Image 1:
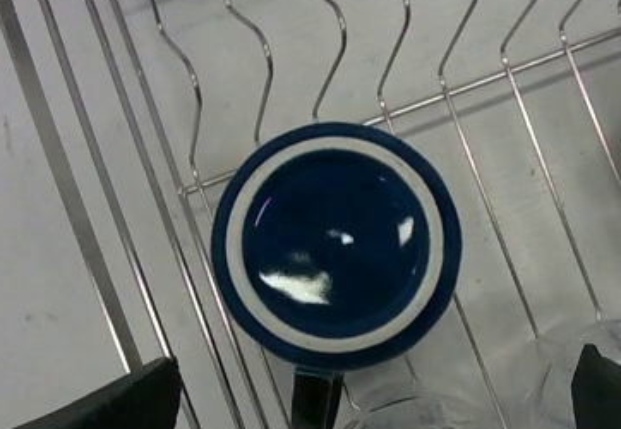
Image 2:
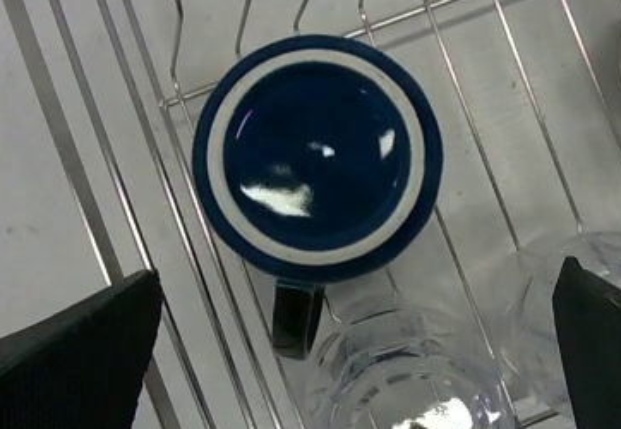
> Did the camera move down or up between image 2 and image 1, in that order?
up
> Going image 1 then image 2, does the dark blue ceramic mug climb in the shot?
yes
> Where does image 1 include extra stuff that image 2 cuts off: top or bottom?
top
